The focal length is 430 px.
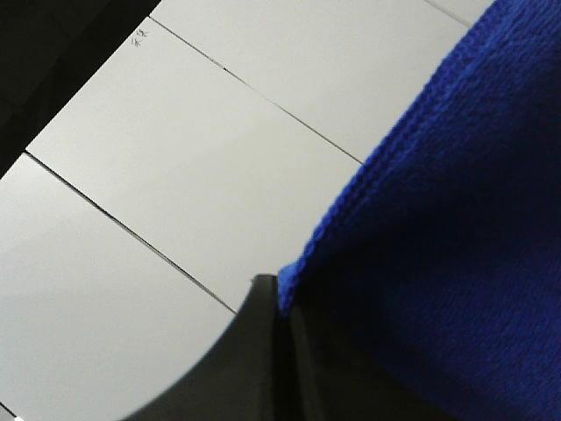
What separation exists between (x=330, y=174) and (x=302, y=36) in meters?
0.306

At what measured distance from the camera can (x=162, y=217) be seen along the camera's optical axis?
83.4cm

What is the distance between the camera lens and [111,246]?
0.822 metres

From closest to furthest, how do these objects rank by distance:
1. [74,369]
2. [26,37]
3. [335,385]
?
[335,385] < [74,369] < [26,37]

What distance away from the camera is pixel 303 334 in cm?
8.5

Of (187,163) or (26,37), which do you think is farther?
(26,37)

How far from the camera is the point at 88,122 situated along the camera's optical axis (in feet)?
2.874

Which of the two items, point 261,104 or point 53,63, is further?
point 53,63

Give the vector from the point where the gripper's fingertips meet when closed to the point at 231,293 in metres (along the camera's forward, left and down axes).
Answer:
(0.679, 0.087, 0.156)

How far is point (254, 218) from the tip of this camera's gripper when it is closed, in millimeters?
711

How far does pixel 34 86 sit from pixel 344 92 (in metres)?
2.012

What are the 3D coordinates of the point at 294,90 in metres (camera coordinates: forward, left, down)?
(0.891, -0.031, -0.207)

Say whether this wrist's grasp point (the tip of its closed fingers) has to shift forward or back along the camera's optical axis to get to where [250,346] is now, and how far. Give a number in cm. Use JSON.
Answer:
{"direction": "back", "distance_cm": 3.9}

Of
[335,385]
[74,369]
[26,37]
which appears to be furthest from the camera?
[26,37]

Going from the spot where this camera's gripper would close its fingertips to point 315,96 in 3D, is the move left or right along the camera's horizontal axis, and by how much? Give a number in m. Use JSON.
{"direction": "right", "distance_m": 0.075}

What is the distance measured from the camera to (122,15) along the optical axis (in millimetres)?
2366

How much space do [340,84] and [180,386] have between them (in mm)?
877

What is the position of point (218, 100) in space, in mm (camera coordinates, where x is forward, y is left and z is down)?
(886, 123, -186)

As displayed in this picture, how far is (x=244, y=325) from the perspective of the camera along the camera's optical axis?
0.298ft

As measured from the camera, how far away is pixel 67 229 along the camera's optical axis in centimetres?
83.2

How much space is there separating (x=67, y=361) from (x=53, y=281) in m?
0.147

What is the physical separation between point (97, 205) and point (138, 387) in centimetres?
34.4

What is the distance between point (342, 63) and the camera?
90.5cm

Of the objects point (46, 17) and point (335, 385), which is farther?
point (46, 17)

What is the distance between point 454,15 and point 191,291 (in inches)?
31.00

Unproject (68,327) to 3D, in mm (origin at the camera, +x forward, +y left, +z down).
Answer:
(793, 381, 247)

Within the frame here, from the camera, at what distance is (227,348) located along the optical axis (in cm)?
8.1
